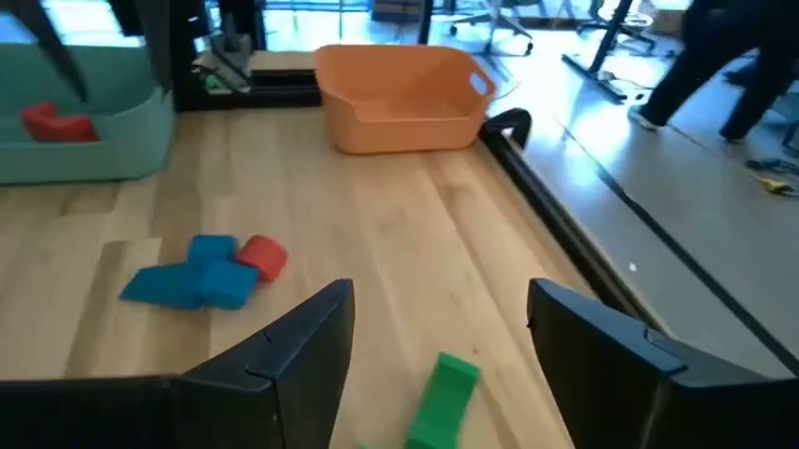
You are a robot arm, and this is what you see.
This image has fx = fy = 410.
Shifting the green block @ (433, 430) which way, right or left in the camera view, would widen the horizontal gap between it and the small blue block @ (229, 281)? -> right
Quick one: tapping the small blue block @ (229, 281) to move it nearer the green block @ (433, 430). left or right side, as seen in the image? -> left
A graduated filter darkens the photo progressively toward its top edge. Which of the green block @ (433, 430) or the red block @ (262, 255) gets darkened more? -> the red block
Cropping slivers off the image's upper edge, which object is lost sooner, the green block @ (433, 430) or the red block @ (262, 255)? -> the red block
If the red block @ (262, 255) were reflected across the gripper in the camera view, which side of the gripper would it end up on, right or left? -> right
